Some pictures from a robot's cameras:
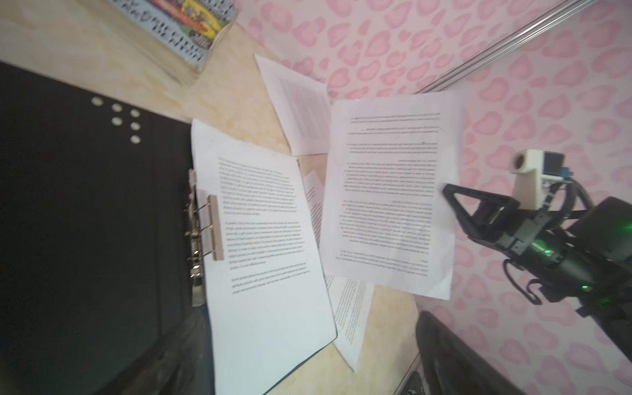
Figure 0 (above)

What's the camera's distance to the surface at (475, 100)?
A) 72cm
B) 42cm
A
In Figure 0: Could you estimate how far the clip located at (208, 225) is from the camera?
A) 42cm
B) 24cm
B
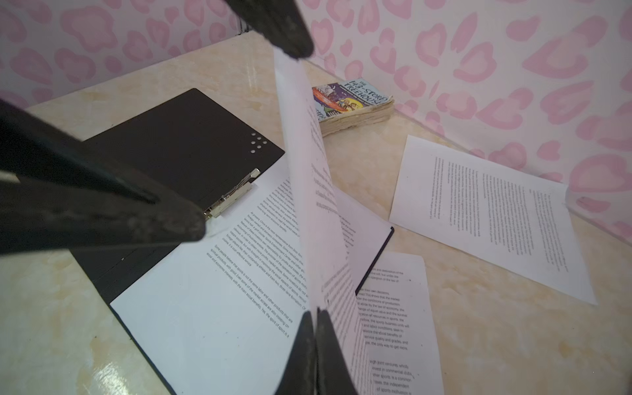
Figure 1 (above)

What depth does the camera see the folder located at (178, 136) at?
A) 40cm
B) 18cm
A
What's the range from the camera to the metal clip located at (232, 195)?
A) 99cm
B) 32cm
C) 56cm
B
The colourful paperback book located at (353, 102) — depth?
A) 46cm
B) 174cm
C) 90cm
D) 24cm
A
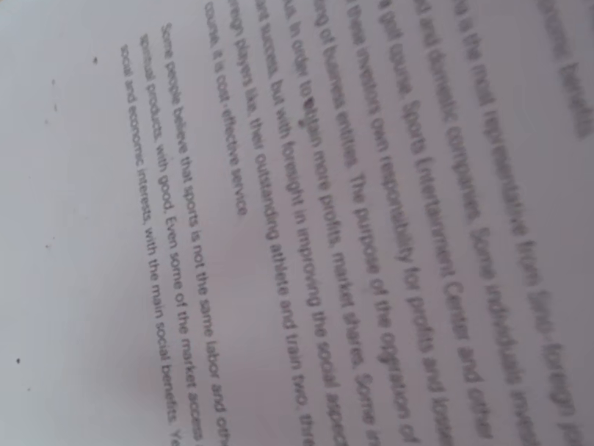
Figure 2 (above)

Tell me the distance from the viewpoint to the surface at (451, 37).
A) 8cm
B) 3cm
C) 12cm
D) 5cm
C
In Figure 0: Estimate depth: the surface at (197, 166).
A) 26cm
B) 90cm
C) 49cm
A
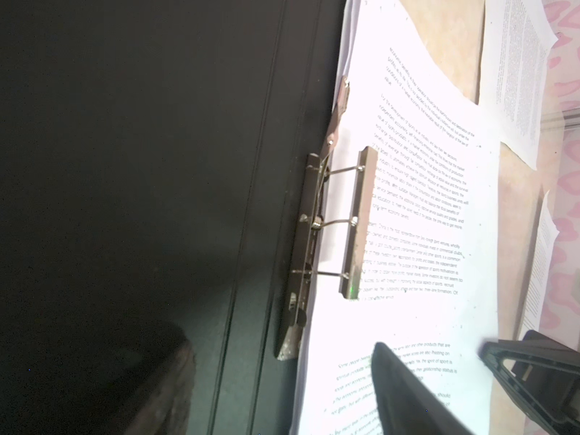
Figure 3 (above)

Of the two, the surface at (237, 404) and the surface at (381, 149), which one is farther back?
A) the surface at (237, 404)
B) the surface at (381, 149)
B
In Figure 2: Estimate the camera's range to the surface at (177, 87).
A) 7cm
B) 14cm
B
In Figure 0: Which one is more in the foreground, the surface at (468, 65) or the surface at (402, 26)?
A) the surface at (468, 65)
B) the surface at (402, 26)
B
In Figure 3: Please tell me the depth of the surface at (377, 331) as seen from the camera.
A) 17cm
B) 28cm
A
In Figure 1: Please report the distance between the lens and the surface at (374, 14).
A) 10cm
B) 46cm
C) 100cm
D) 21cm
B
